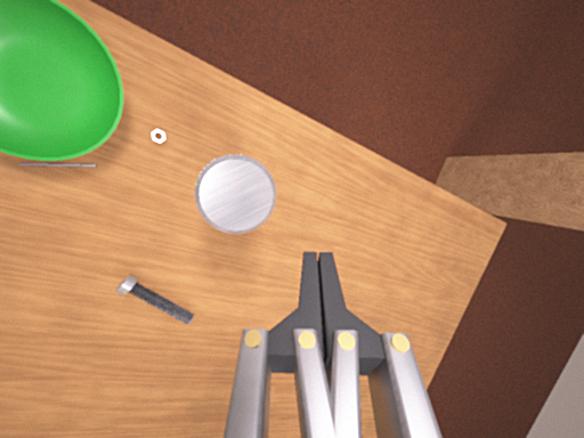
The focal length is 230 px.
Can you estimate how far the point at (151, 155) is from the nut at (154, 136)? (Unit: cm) 2.3 centimeters
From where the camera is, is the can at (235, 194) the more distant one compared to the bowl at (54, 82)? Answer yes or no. No
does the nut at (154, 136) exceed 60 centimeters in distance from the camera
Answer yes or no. No
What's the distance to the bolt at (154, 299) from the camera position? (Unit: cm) 28.1 centimeters
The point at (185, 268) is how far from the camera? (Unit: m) 0.302 meters
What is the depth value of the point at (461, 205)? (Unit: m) 0.437 meters
